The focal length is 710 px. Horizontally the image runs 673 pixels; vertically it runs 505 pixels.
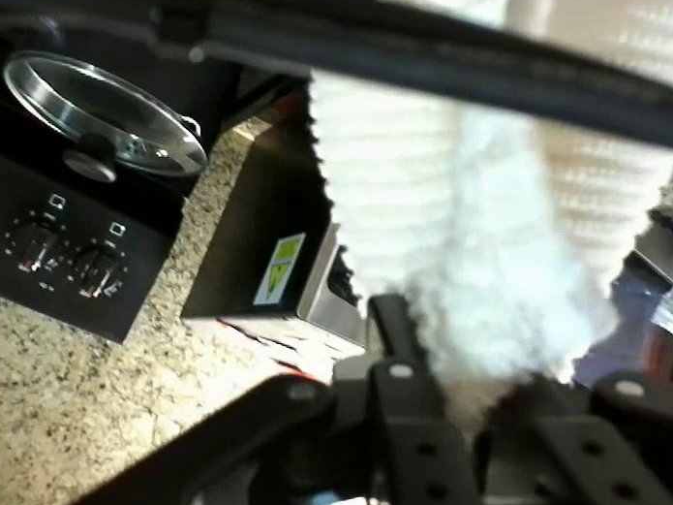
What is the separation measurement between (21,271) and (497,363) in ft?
2.401

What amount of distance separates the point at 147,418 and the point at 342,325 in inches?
14.53

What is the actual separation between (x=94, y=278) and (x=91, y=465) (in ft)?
0.759

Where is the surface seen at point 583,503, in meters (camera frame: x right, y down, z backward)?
(0.030, 0.031, -0.088)

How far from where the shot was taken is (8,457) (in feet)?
2.584

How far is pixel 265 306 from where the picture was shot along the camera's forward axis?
65.1 cm

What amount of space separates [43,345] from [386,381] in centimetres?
77.7

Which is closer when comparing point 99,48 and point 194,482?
point 194,482

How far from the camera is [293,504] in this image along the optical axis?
12.1cm

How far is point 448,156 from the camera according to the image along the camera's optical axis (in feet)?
0.482

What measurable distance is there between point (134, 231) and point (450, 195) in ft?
2.284

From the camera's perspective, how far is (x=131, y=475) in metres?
0.097

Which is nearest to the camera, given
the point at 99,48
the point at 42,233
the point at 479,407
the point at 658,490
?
the point at 658,490

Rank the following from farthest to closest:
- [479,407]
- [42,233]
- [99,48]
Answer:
[42,233]
[99,48]
[479,407]

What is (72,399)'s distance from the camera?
0.825 meters

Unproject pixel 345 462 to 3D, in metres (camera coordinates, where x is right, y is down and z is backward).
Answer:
(0.001, 0.037, -0.123)

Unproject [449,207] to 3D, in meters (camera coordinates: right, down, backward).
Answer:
(0.023, -0.009, -0.147)

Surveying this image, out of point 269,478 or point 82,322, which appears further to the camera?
point 82,322

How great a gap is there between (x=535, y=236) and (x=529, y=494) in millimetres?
52

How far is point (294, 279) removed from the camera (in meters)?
0.629

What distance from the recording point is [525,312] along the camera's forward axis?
13.6 cm

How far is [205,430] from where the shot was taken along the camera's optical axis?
0.355 feet

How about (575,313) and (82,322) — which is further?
(82,322)
